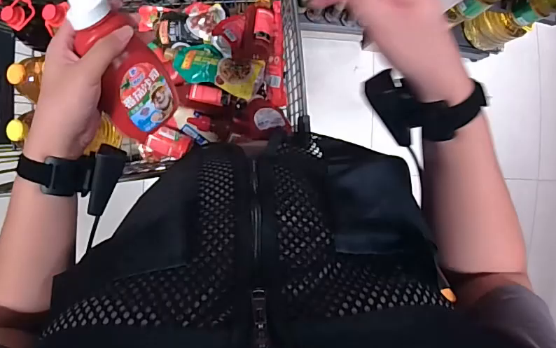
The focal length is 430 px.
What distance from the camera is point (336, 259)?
28.9cm

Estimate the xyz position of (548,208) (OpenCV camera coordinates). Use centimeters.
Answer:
(119.2, 16.9, 160.5)

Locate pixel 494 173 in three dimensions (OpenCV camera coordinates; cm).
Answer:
(19.5, 0.3, 35.1)

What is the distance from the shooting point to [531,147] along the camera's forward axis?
63.07 inches

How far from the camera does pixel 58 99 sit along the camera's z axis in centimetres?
33.0

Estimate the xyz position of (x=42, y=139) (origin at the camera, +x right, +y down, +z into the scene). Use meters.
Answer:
(-0.206, -0.028, 0.338)

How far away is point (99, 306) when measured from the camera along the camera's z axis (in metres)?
0.240

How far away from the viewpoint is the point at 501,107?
5.325 ft

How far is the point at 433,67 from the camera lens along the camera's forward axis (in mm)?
305

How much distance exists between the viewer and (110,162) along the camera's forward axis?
39.5 centimetres

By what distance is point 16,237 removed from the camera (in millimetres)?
336

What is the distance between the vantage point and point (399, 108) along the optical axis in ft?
1.193
